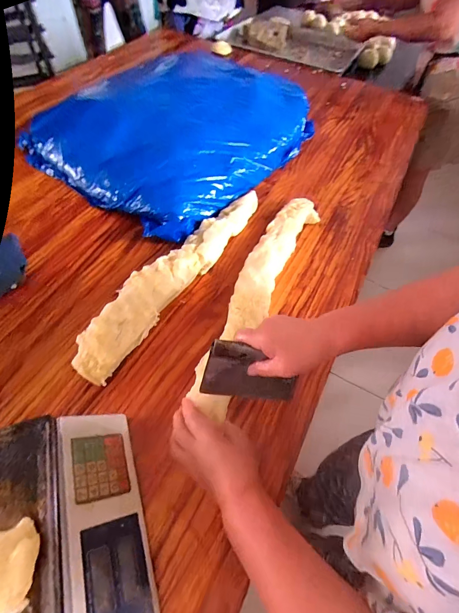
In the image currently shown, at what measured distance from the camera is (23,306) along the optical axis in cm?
57.8

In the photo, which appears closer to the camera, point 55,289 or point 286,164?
point 55,289

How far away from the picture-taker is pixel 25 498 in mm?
329

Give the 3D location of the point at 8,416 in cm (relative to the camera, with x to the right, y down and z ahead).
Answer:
(-33.4, 16.6, 46.7)

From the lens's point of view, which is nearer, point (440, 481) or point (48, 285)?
point (440, 481)

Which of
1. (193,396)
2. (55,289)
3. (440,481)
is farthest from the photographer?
(55,289)

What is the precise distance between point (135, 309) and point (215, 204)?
1.095 ft

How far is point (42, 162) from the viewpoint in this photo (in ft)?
2.681

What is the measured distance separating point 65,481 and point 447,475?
14.97 inches

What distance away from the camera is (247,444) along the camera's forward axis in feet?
1.375

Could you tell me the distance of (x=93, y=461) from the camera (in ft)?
1.316

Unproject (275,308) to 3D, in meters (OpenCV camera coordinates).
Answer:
(0.091, 0.004, 0.611)

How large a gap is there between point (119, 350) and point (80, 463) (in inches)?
6.82

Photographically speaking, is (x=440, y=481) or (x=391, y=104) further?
(x=391, y=104)

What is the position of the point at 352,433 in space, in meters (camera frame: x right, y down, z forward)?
(0.479, 0.494, 1.207)

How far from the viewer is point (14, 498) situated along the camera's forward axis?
0.329 meters

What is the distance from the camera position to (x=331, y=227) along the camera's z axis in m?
0.757

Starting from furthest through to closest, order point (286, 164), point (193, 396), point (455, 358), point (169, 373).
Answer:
point (286, 164) > point (169, 373) > point (193, 396) > point (455, 358)

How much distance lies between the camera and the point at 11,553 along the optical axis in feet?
0.897

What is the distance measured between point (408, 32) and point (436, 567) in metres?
1.354

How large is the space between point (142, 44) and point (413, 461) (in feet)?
4.869

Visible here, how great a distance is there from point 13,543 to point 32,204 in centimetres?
70.6

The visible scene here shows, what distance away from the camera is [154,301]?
1.781 feet
